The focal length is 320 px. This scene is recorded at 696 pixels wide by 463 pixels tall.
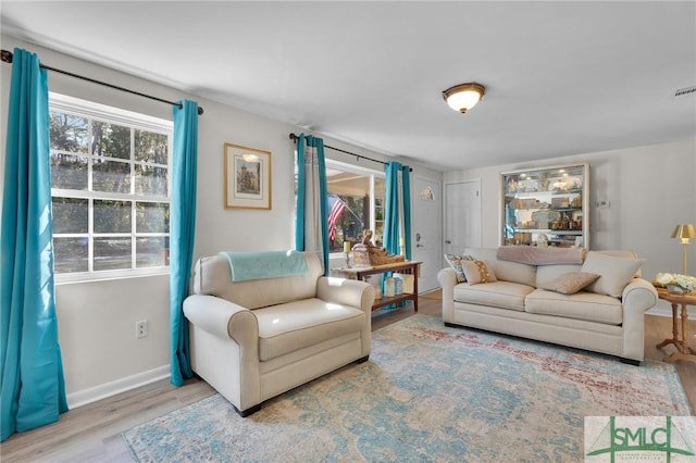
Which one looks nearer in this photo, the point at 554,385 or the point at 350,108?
the point at 554,385

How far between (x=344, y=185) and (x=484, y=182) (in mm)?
2891

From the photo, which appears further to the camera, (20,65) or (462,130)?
(462,130)

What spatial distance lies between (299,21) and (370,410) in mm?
2315

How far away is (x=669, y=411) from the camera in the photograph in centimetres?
199

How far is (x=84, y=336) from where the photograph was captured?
85.8 inches

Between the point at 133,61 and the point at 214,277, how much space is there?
1588 mm

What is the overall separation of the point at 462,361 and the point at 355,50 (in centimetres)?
254

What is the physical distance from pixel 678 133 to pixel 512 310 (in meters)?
3.02

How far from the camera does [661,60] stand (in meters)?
2.13

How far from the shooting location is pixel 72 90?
2.12 m

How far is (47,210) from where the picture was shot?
195 cm

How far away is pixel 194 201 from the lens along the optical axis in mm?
2562

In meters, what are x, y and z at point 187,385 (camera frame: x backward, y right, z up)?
(-2.41, -1.20, -1.15)

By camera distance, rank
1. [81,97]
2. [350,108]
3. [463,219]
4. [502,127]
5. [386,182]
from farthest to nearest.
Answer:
[463,219], [386,182], [502,127], [350,108], [81,97]

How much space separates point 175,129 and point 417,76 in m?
1.93

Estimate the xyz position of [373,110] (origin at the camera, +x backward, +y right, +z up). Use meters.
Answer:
(-3.10, 0.25, 1.16)

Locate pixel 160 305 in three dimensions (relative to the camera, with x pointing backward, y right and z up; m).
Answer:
(-2.53, -1.47, -0.58)

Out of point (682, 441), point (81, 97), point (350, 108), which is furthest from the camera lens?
point (350, 108)

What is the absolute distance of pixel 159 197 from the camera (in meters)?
2.60

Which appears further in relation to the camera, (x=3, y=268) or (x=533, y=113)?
(x=533, y=113)

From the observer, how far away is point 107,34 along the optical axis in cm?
188

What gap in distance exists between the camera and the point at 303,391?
2268 millimetres
